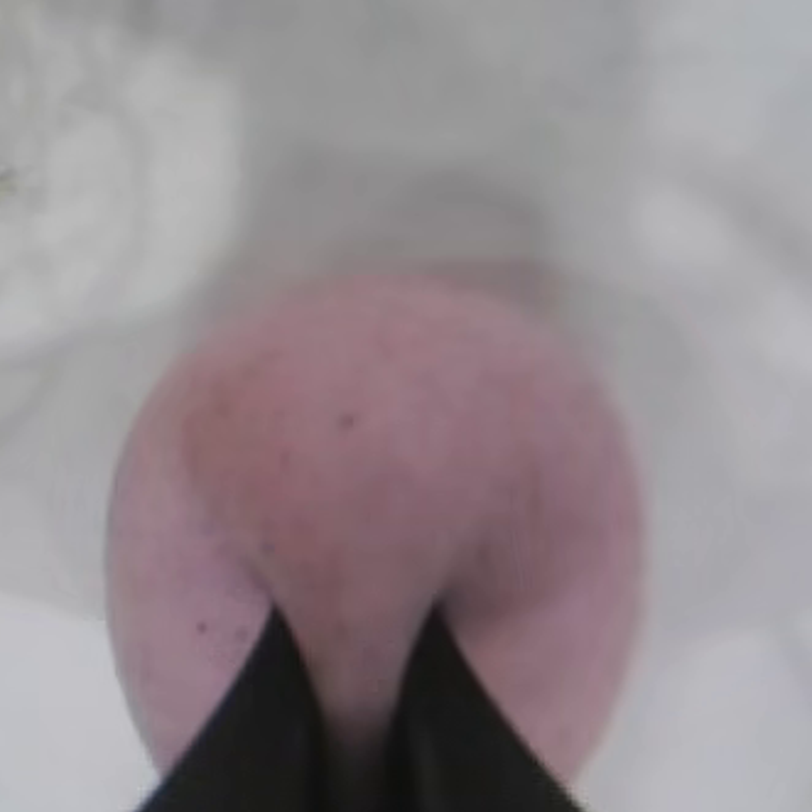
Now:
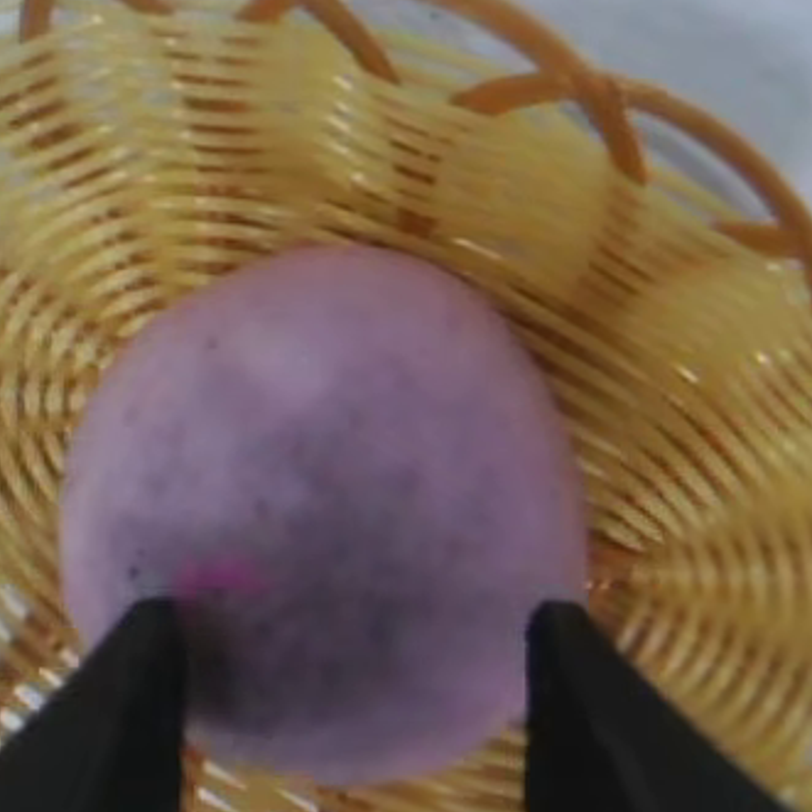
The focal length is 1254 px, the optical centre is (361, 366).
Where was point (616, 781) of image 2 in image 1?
on the gripper
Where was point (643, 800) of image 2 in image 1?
on the gripper
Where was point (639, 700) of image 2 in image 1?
on the gripper
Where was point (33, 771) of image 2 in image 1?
on the gripper
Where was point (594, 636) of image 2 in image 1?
on the gripper
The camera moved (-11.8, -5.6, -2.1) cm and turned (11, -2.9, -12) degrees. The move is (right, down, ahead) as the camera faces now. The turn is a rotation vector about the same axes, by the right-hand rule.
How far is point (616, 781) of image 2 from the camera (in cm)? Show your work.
Match in image 1: it moves with the camera, so can't triangulate
Depth ≈ 9.0 cm
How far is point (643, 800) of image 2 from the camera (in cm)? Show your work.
Match in image 1: it moves with the camera, so can't triangulate
Depth ≈ 8.6 cm
